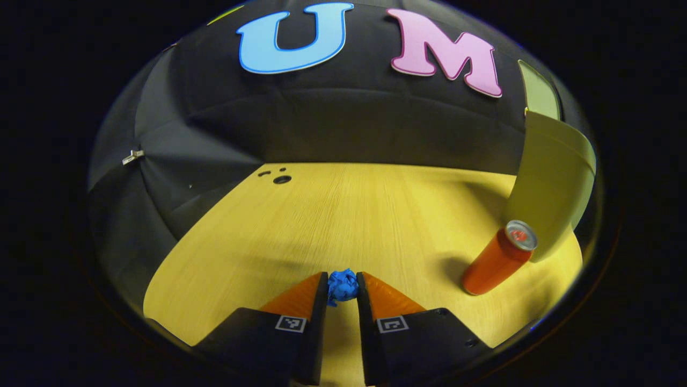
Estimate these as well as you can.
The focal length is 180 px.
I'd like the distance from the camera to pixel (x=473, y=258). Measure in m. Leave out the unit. 0.208
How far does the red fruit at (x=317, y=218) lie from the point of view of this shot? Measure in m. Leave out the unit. red fruit not found
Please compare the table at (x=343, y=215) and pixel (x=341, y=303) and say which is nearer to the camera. pixel (x=341, y=303)
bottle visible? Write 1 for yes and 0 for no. 0
